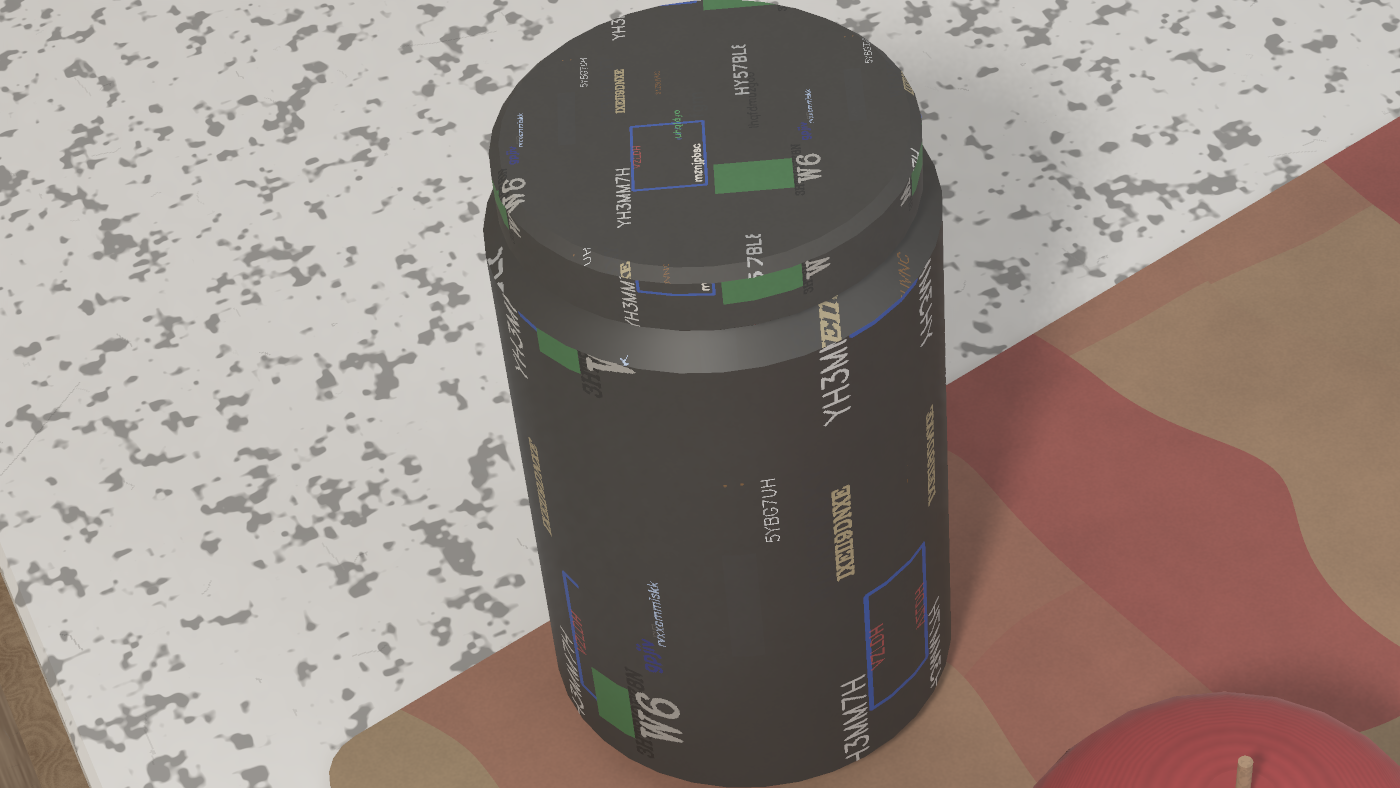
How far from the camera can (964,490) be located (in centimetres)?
63.5

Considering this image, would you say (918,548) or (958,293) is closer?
(918,548)

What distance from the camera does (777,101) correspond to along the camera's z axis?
509mm

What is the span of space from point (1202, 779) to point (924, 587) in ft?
0.312

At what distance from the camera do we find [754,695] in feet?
1.814

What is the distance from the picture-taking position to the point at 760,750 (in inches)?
22.26

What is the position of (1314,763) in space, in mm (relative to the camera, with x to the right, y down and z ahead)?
(105, 63, 482)

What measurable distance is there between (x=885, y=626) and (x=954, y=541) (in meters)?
0.074

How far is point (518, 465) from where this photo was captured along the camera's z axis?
652 millimetres

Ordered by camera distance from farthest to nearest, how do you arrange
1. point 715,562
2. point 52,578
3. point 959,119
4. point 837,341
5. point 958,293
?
point 959,119 > point 958,293 > point 52,578 > point 715,562 > point 837,341

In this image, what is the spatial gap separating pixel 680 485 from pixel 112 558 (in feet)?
0.606

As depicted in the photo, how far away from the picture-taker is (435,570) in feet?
2.072

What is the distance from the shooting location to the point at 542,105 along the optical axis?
51.3 cm

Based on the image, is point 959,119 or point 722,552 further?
point 959,119

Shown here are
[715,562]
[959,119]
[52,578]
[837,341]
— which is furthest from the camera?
[959,119]

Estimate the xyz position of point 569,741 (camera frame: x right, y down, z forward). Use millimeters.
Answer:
(-27, 73, 594)

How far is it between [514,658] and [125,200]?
0.632 feet

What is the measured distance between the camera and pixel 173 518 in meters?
0.649

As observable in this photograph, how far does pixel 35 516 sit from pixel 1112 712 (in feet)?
0.820

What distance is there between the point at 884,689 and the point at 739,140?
0.126 meters

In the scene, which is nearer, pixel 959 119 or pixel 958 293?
pixel 958 293

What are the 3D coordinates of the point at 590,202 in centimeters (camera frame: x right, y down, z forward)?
(-1.9, -3.3, 49.3)

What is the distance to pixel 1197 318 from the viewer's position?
0.668m
